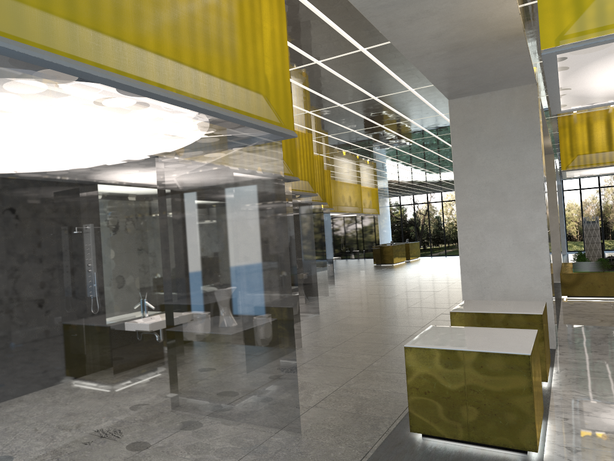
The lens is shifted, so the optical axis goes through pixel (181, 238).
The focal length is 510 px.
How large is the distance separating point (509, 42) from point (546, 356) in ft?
16.2

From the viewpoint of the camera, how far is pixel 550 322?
10306 millimetres

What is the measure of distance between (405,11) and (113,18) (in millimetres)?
4394

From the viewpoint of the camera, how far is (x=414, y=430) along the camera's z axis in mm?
6202

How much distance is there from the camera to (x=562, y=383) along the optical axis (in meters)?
8.03

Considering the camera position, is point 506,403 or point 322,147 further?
point 322,147

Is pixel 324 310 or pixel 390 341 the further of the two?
pixel 324 310

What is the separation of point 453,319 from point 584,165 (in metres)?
11.6

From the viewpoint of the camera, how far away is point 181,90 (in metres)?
4.78

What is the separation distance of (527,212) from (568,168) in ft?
26.4

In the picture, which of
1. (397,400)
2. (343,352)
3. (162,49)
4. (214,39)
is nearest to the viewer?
(162,49)

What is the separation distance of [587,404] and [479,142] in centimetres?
587

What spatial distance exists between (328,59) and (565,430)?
703 centimetres

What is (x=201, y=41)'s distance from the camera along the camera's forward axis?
5.11m

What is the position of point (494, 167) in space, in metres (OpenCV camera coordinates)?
(6.59, -1.50, 10.80)

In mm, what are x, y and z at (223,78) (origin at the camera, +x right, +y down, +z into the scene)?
(442, -1688, 5405)

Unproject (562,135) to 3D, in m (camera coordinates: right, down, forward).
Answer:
(12.17, -3.28, 16.40)

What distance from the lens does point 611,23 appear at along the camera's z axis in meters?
4.54

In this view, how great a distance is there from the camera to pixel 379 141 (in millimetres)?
19120

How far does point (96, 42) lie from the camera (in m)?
3.94

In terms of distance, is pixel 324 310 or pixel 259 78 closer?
pixel 259 78

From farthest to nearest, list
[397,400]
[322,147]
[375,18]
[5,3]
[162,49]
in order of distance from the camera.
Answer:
[322,147] > [397,400] > [375,18] > [162,49] > [5,3]

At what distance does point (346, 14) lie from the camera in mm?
7830
